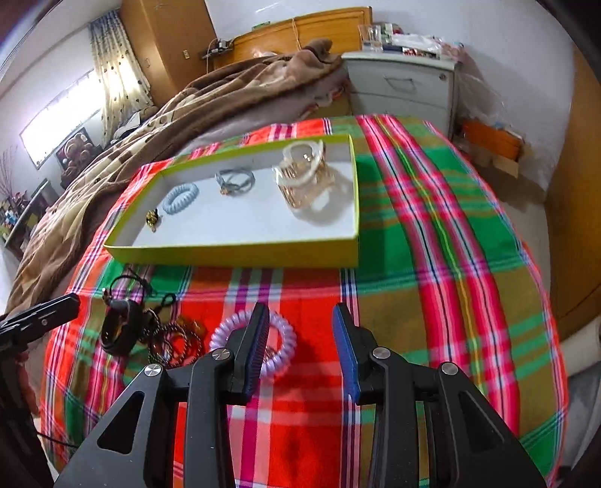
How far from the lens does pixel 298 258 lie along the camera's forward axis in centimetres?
15.6

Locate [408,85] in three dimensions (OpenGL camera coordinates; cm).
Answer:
(36.2, 55.0, -55.1)

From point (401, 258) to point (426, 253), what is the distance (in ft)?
0.067

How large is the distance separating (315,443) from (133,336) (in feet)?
0.490

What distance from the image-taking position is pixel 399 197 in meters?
0.192

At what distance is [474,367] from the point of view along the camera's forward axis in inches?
3.84

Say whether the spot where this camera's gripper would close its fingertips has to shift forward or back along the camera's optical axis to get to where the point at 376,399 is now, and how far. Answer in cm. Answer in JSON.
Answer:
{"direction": "back", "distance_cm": 6.5}

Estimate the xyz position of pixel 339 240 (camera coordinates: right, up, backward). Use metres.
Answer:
(0.024, 0.007, -0.136)

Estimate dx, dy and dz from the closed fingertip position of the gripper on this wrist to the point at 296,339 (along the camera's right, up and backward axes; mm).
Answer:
(-2, -17, -6)

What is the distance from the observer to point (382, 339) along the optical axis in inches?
4.95

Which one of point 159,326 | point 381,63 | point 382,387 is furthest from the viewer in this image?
point 381,63

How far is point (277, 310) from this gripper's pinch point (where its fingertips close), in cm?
2.8

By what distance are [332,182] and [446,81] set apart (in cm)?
67.1

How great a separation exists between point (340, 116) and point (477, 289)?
0.842m

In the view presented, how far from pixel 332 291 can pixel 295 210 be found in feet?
0.286

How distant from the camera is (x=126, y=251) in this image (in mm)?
189

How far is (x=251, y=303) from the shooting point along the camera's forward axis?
6.26 inches

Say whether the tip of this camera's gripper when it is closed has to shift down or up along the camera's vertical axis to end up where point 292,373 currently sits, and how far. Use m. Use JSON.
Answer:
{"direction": "down", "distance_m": 0.036}

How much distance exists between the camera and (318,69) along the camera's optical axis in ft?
2.087

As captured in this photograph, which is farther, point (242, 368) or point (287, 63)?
point (287, 63)

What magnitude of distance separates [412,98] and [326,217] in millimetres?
716

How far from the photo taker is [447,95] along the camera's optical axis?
490mm

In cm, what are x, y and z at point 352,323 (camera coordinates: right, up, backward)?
(2.4, -3.2, -9.8)

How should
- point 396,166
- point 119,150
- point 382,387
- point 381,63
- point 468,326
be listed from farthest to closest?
point 119,150 → point 381,63 → point 396,166 → point 468,326 → point 382,387

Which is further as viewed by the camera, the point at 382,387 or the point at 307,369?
the point at 307,369

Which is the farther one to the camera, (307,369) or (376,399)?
(307,369)

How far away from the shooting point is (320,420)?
4.12 inches
